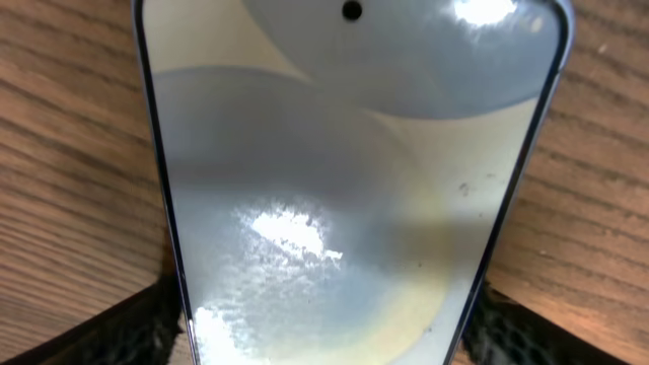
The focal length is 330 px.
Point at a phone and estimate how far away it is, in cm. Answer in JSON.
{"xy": [348, 111], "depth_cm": 6.1}
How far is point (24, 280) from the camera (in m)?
0.095
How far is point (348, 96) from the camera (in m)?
0.060
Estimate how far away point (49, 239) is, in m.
0.088
